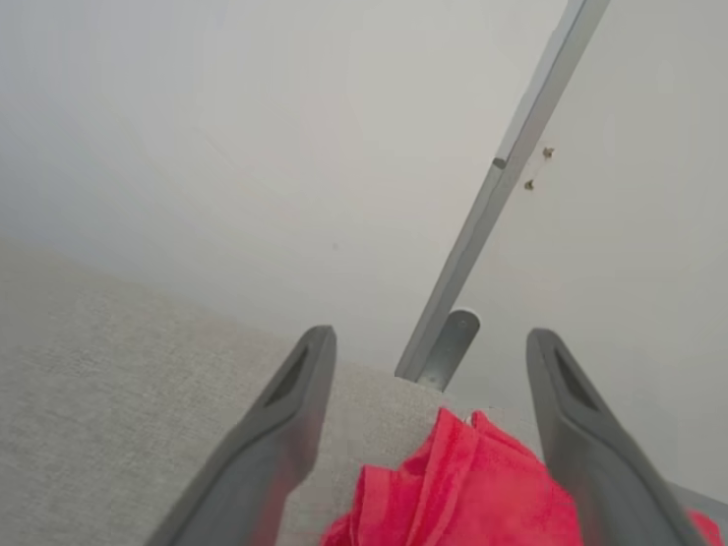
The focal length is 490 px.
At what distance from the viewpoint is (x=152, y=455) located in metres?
0.257

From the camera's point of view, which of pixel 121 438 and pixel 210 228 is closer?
pixel 121 438

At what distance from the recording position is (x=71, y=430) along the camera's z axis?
255 mm

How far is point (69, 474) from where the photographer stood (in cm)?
23.9

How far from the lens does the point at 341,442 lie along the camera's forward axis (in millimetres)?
300

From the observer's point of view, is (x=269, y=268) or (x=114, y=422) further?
(x=269, y=268)

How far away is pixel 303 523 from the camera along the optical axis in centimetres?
25.4

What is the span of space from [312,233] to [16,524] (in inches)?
14.10

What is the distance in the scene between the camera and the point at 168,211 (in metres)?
0.543

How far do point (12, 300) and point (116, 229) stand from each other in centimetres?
27.6

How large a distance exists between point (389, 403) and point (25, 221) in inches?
19.32

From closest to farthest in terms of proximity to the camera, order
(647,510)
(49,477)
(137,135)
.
(647,510) → (49,477) → (137,135)

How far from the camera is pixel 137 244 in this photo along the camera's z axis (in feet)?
1.906

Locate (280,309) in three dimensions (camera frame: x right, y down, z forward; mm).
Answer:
(-100, 44, 608)

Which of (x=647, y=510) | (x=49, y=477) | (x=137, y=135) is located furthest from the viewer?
(x=137, y=135)

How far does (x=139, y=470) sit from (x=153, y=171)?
349mm

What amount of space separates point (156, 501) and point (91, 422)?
0.056 meters

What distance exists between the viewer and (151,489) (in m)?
0.244

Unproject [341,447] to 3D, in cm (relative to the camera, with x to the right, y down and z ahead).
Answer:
(-1.3, 10.4, 29.6)

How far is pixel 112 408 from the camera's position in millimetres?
271

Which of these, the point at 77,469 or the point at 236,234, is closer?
the point at 77,469

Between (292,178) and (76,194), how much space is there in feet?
0.792

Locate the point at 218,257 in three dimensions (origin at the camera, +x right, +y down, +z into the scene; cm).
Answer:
(-16.4, -1.8, 57.4)
